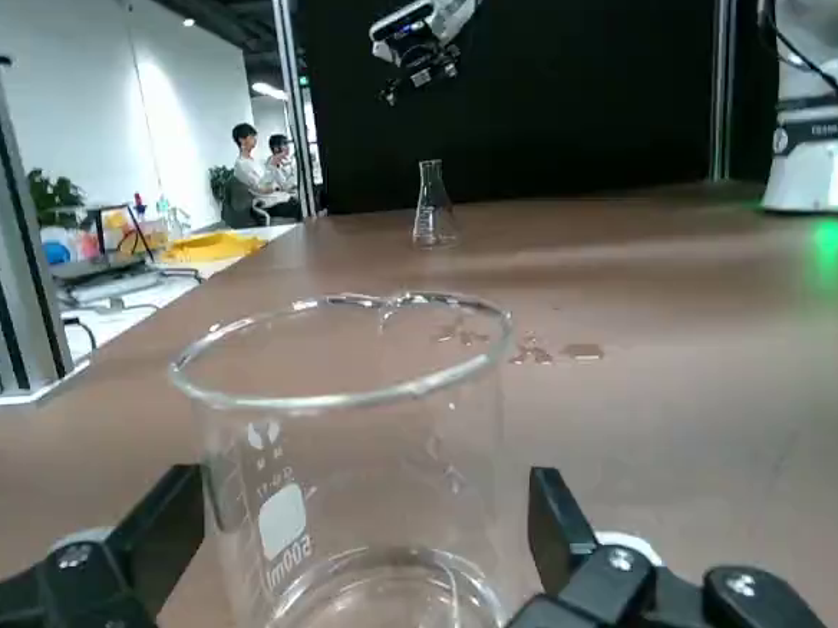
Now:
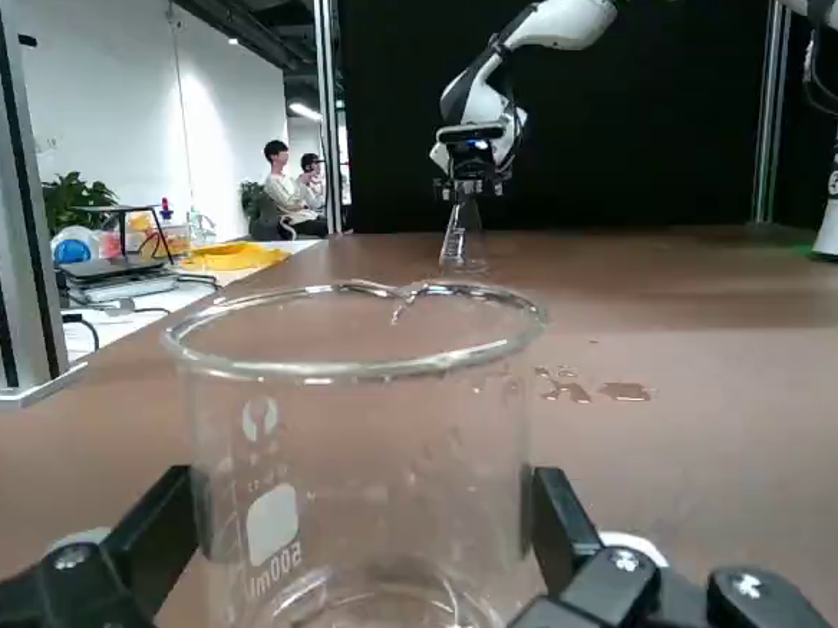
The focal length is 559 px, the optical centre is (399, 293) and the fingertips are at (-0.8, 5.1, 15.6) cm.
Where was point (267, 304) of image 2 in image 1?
[257, 323]
